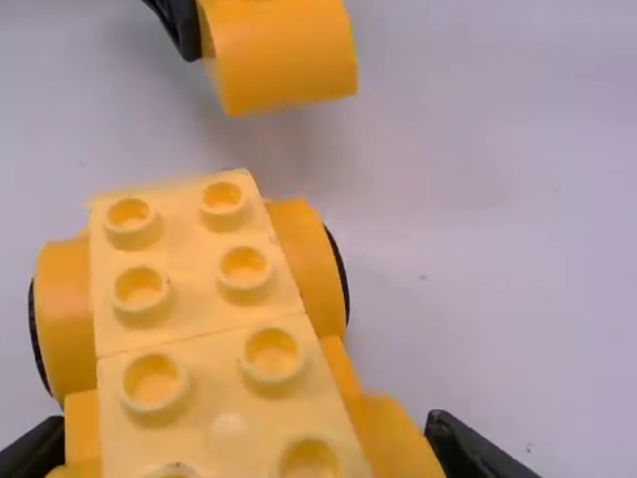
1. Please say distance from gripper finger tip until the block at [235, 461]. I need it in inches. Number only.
1.4
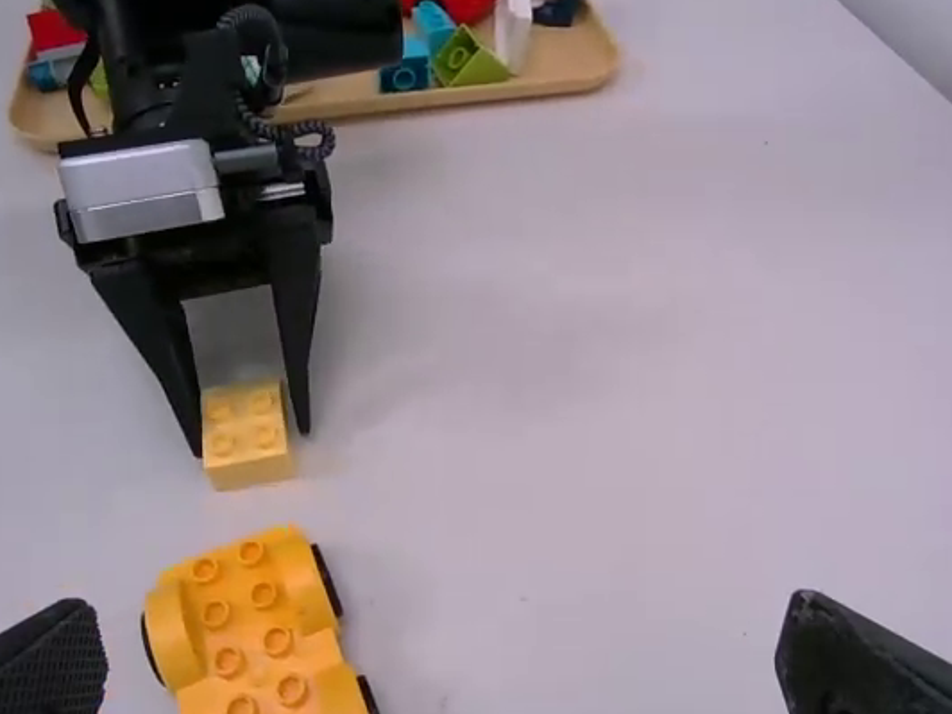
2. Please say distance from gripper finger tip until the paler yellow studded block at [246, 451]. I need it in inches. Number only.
7.3
